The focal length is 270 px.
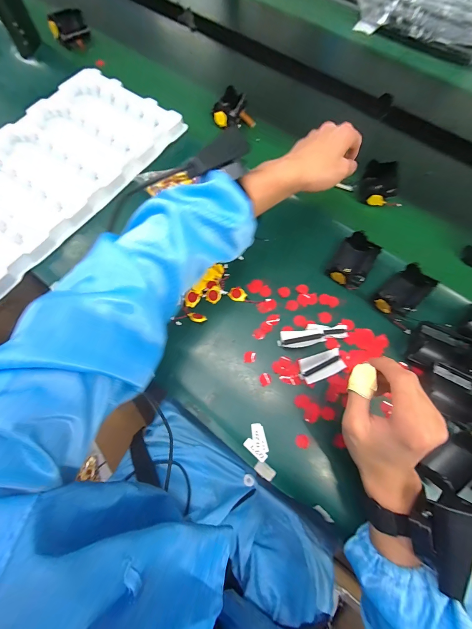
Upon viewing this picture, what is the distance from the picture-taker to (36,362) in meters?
0.18

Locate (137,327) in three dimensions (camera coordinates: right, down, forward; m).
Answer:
(-0.089, 0.012, 0.241)

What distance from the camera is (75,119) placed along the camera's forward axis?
1.575 ft

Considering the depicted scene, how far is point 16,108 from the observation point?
0.56 m

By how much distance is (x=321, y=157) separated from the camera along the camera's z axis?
31.4 centimetres

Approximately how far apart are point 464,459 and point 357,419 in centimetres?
16.6

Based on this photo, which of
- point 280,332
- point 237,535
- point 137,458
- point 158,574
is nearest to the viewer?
point 158,574

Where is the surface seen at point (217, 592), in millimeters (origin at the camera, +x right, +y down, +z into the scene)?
(-16, 246, 238)

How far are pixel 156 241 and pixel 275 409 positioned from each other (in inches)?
9.63

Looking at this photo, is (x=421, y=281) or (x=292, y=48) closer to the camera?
(x=421, y=281)

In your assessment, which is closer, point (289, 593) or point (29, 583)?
point (29, 583)

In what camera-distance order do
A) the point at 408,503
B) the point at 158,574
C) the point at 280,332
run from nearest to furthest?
the point at 158,574, the point at 408,503, the point at 280,332

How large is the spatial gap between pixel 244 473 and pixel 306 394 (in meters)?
0.23

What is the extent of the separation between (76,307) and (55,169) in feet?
1.24

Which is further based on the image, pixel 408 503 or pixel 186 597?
pixel 408 503

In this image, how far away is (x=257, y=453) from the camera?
326mm

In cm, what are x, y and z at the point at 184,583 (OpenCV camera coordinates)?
(-4.2, 22.1, 22.2)

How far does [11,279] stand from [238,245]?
342mm

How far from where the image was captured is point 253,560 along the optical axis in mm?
387

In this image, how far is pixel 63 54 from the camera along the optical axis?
0.58 m

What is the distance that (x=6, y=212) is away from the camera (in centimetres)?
42.3

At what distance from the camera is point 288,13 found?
83.4cm

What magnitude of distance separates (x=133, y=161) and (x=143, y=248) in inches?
11.66
